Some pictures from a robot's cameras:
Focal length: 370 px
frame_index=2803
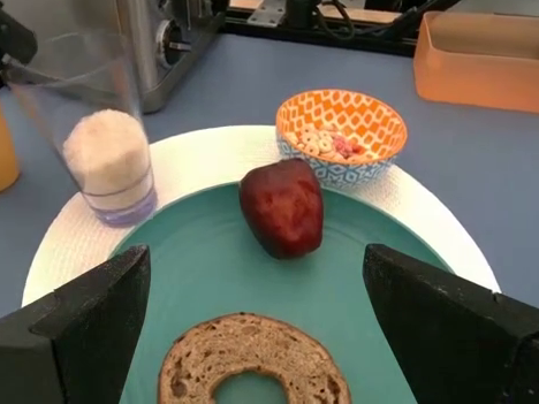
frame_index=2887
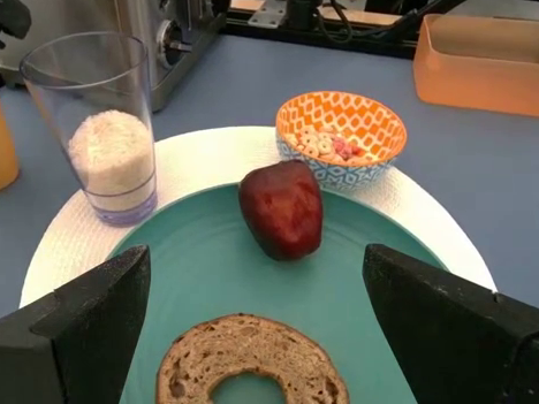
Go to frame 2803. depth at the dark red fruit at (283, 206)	26.5 centimeters
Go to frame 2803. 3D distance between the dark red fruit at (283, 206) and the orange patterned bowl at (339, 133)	18.6 centimeters
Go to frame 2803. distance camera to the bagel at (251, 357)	22.8 centimeters
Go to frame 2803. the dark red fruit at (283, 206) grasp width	5.7 centimeters
